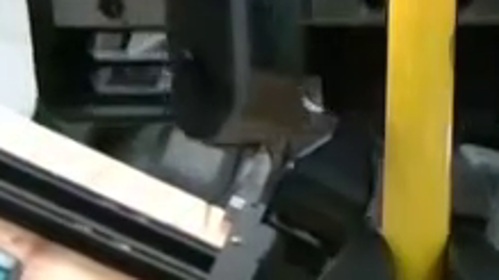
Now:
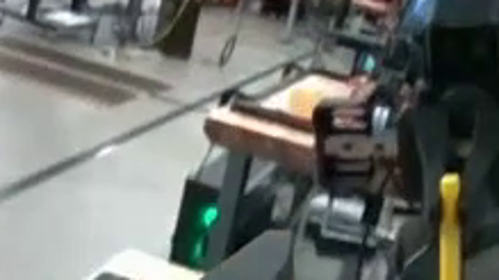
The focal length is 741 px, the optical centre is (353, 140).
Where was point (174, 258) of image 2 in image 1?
[35, 118]
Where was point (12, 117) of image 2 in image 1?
out of view
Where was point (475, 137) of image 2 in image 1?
moved
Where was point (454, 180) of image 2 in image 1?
moved
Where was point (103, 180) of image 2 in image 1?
out of view
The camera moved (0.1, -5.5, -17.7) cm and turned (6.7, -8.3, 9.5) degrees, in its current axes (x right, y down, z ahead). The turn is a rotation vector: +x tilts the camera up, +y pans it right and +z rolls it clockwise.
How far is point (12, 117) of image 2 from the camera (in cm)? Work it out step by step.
Same point in image 1: out of view, so can't triangulate
Estimated depth ≈ 409.2 cm
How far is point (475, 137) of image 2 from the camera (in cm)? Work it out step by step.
Same point in image 1: it moved, so can't triangulate
Estimated depth ≈ 43.9 cm
